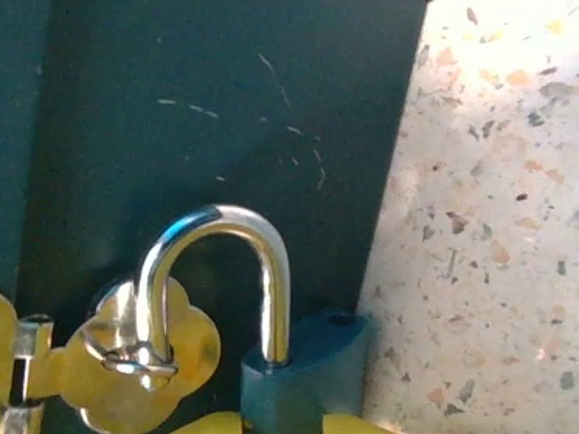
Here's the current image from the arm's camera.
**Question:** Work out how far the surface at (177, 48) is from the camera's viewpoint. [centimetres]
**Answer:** 6.8 centimetres.

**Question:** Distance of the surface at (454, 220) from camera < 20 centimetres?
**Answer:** Yes.

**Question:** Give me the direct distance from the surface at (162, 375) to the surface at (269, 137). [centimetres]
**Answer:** 3.4 centimetres.

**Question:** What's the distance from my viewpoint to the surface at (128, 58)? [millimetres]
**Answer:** 64 millimetres.

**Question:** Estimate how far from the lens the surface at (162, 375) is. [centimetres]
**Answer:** 7.6 centimetres.

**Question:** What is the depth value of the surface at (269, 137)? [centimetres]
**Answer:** 8.2 centimetres.

